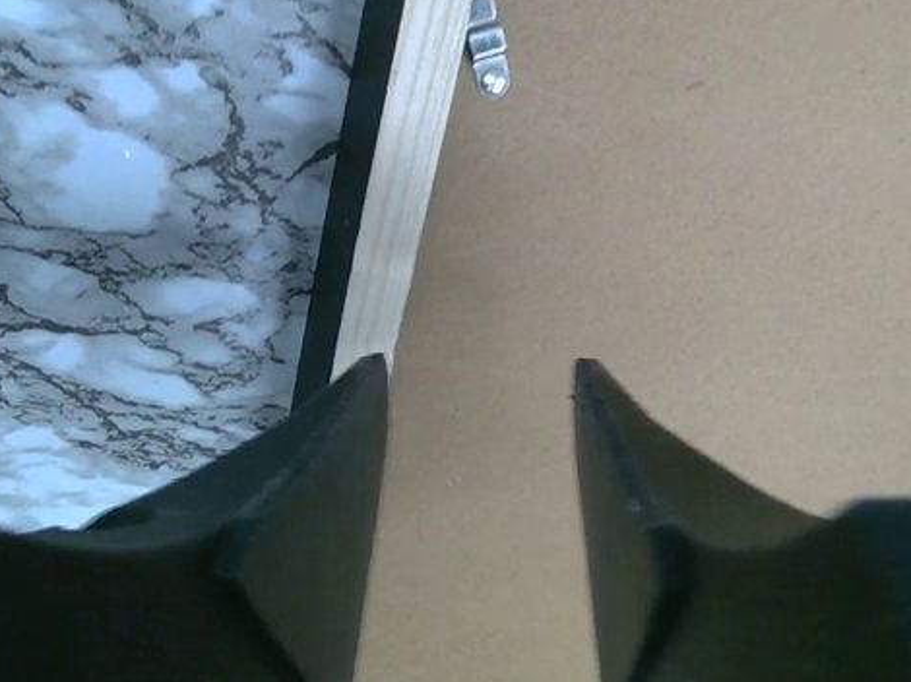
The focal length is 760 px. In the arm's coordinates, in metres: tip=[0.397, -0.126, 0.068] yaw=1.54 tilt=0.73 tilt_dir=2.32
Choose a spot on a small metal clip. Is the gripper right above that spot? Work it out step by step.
Small metal clip: at (483, 41)
Where the gripper would land: (408, 316)
Error right in the image: about 0.027 m
Error up in the image: about 0.058 m
Image right, in the arm's axes = (cos(yaw), sin(yaw)) = (cos(1.54), sin(1.54)) = (0.031, 1.000)
Image up, in the arm's axes = (-sin(yaw), cos(yaw)) = (-1.000, 0.031)
Move = error right * image right + error up * image up = 0.027 * (0.031, 1.000) + 0.058 * (-1.000, 0.031) = (-0.057, 0.029) m
Goal = tip + move = (0.397, -0.126) + (-0.057, 0.029) = (0.340, -0.097) m
Length of the move = sqrt((-0.057)^2 + 0.029^2) = 0.064 m
Lined up (within 0.02 m)? 0.064 >= 0.02, so no
